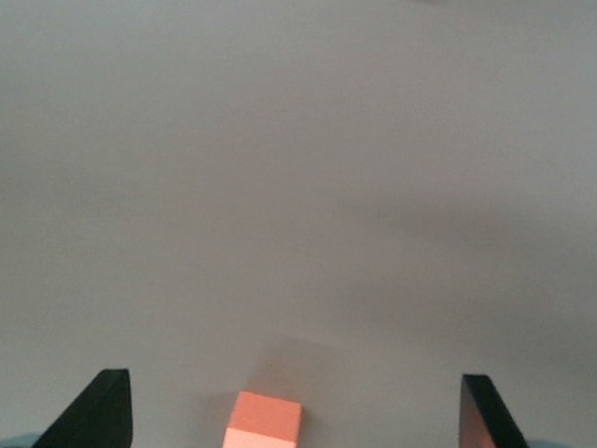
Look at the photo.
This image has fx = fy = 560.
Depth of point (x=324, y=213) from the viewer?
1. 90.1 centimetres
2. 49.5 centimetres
2. 49.5 centimetres
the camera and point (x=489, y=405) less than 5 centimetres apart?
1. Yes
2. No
2. No
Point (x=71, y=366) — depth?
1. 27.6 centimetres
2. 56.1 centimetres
2. 56.1 centimetres
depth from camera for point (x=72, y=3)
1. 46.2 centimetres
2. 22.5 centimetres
1. 46.2 centimetres
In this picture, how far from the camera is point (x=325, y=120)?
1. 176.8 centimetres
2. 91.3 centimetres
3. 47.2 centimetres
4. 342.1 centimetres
3. 47.2 centimetres
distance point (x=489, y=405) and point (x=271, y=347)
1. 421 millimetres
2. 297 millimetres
1. 421 millimetres
